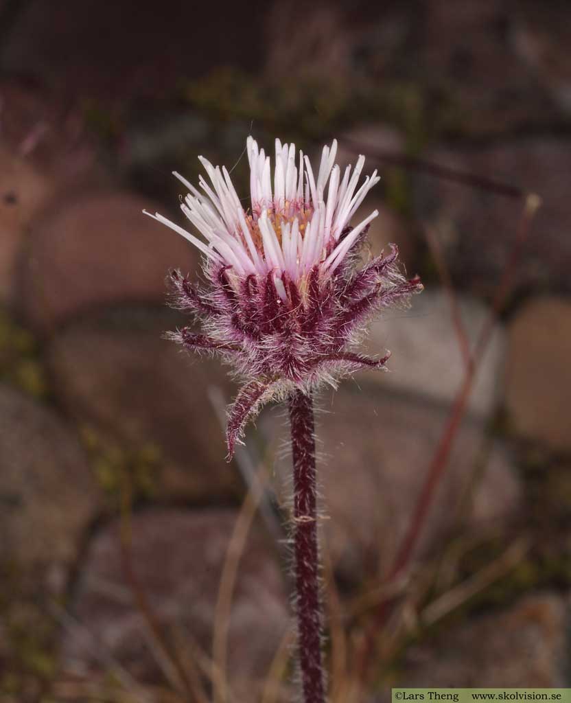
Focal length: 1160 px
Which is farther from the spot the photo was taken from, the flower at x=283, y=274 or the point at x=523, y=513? The point at x=523, y=513
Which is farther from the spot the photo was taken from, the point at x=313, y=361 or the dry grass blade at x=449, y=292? The dry grass blade at x=449, y=292
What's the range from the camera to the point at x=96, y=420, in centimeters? 18.1 cm
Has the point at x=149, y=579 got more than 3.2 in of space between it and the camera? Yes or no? Yes
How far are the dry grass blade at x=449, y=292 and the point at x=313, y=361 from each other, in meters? 0.041 m
